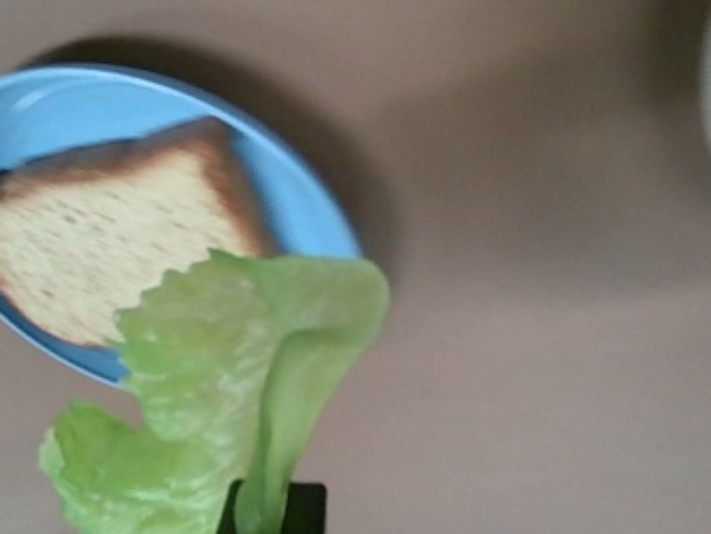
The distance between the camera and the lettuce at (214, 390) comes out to 14.3 cm.
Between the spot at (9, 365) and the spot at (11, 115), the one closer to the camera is the spot at (11, 115).
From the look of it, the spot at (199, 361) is 14.2 cm from the camera.
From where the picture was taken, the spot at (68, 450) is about 16.0 cm away.
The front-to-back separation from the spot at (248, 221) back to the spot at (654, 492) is 12.1 cm.
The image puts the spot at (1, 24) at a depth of 31.4 cm.
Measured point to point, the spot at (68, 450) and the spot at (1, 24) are 21.9 cm apart.
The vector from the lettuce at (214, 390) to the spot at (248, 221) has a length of 19.5 cm.
